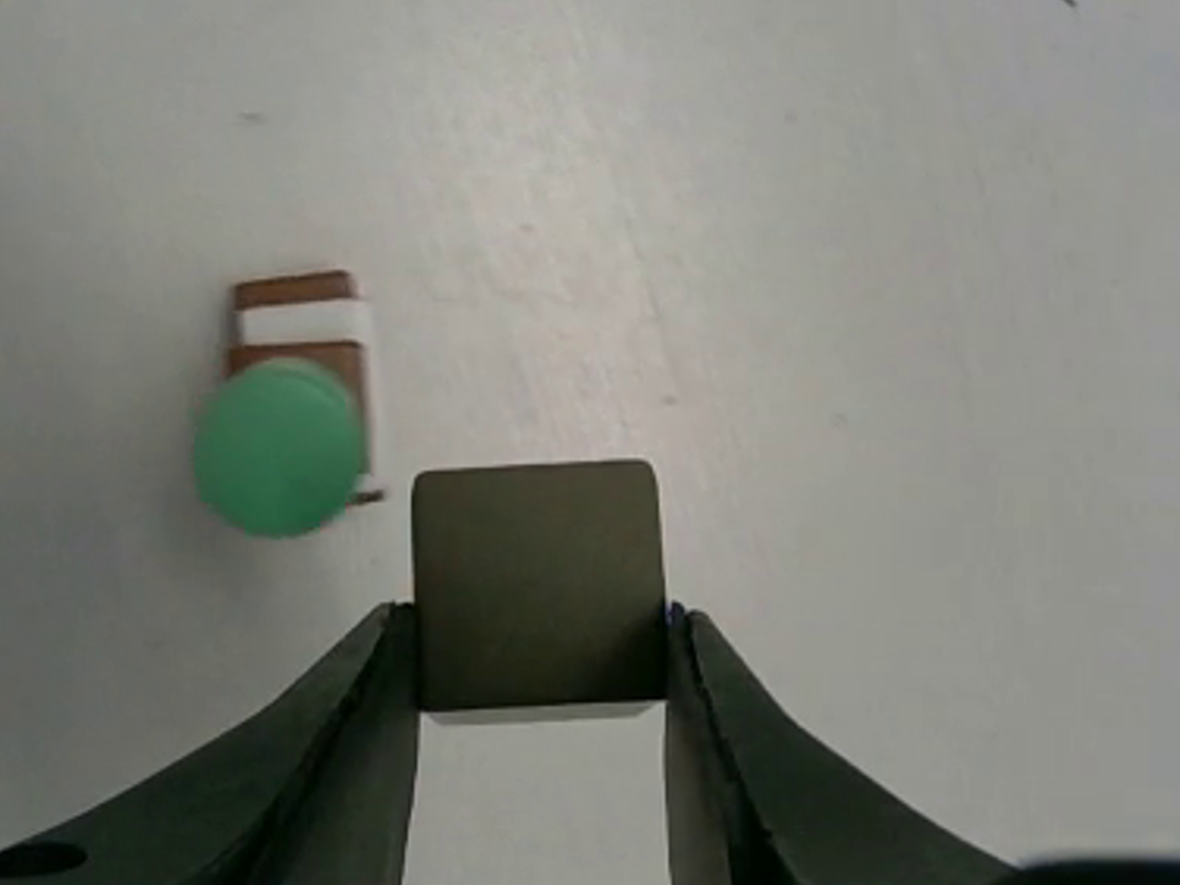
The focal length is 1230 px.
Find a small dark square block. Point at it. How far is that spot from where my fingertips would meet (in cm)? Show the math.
Where the fingertips would meet: pixel (544, 633), depth ≈ 14.9 cm
Small dark square block: pixel (538, 557), depth ≈ 14.6 cm
Ahead = object depth − fingertip depth = 14.6 − 14.9 = -0.3 cm
Right of the fingertips ≈ -0.1 cm
Down from the fingertips ≈ -0.9 cm
Distance = √(ahead² + right² + down²) = √((-0.3)² + (-0.1)² + (-0.9)²) = 1.0 cm
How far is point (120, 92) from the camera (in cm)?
32.0
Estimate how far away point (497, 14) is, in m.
0.337
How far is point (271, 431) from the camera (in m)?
0.210
